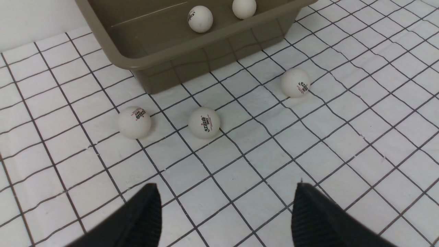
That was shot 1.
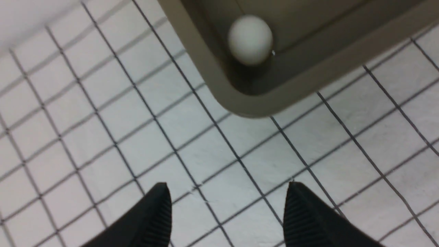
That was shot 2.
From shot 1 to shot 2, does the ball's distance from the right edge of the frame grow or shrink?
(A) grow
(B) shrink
(B)
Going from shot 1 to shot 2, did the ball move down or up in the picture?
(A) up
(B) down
(A)
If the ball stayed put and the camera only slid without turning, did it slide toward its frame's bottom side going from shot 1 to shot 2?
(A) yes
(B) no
(A)
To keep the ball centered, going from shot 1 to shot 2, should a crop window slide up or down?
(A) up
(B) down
(A)
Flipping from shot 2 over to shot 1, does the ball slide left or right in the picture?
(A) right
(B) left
(B)
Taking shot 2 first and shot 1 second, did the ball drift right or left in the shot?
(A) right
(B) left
(B)
